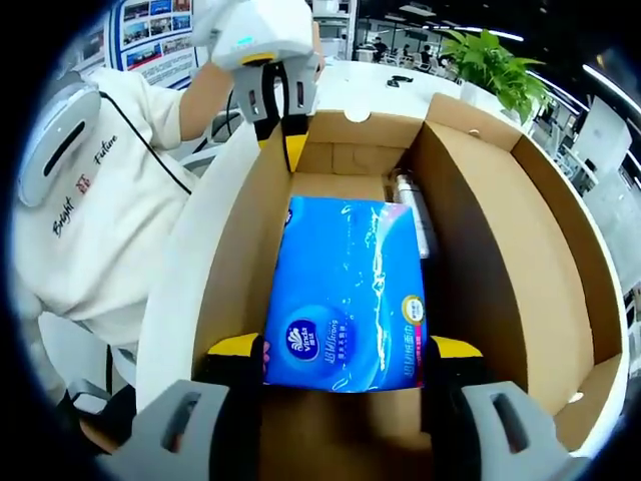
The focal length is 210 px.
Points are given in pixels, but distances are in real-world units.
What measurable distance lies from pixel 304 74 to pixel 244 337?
0.20m

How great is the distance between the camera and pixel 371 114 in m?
0.19

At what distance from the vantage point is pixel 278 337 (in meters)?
0.10

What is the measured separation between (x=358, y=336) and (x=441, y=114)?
0.765ft

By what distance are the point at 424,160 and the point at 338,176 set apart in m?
0.11

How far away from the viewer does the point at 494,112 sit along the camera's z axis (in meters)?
0.41

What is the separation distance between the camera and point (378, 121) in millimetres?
195

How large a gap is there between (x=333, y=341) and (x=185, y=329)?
0.16m

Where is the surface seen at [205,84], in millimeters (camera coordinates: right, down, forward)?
(-192, -235, 198)

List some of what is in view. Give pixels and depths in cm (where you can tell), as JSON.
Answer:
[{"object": "blue tissue pack", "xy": [347, 292], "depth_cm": 11.5}, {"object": "open cardboard shoe box", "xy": [471, 251], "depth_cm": 12.5}, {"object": "white table", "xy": [386, 99], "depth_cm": 48.6}, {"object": "green plant", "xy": [497, 70]}, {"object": "lid", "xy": [536, 266]}]

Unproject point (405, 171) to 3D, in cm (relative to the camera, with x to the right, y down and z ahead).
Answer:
(8.2, -8.6, 23.1)

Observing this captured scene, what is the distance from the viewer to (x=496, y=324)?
92 millimetres

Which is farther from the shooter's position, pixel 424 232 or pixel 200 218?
pixel 200 218

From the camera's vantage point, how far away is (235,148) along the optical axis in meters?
0.31

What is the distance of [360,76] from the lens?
2.248ft

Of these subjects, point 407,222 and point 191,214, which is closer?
point 407,222

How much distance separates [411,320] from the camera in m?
0.11
